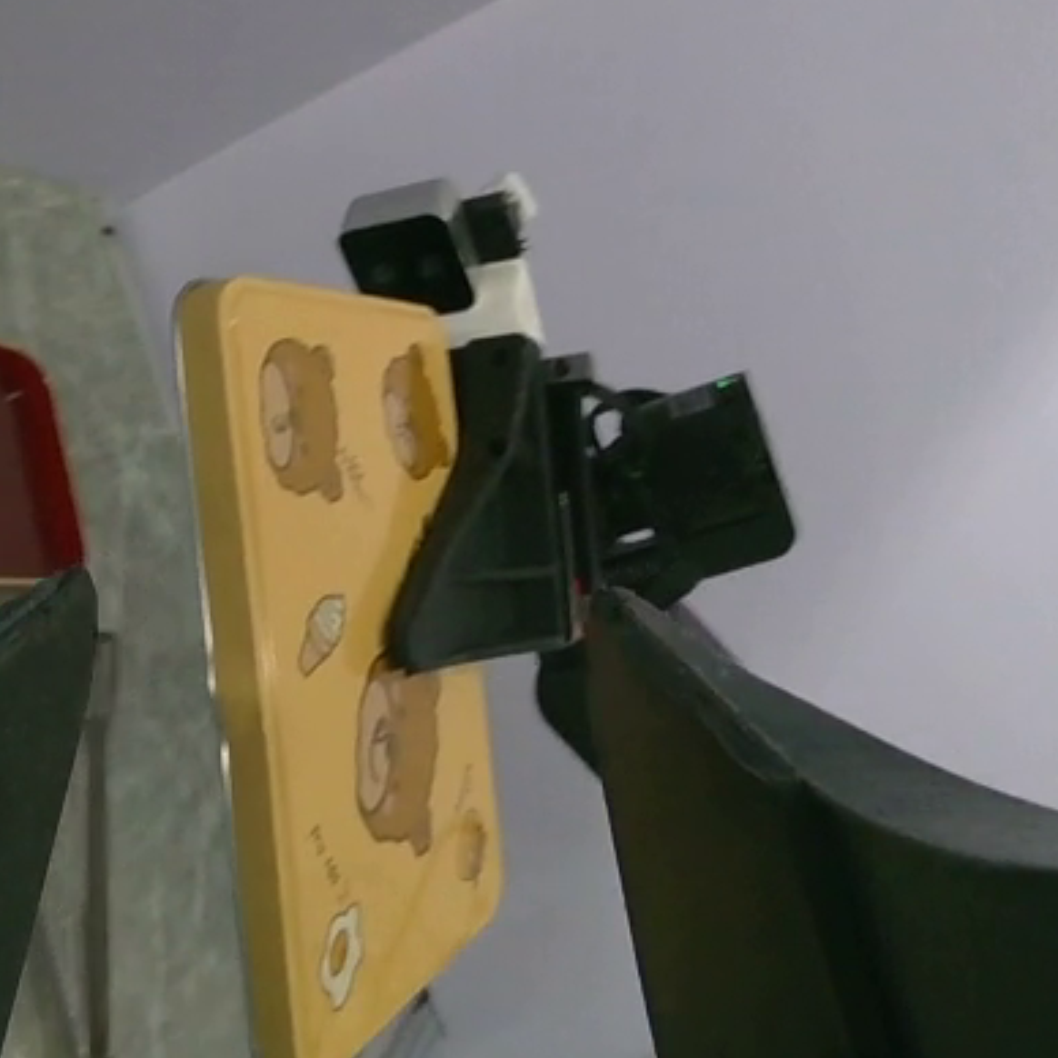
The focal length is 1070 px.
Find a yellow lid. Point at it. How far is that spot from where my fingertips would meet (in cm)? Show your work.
Where the fingertips would meet: pixel (338, 603), depth ≈ 14.9 cm
Yellow lid: pixel (320, 413), depth ≈ 26.7 cm
Forward = object depth - fingertip depth = 26.7 - 14.9 = 11.8 cm
Right of the fingertips ≈ -0.9 cm
Down from the fingertips ≈ -3.3 cm
Distance = sqrt(forward^2 + right^2 + down^2) = sqrt(11.8^2 + (-0.9)^2 + (-3.3)^2) = 12.3 cm
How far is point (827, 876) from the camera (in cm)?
7.0
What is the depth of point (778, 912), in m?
0.079
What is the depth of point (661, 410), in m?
0.411
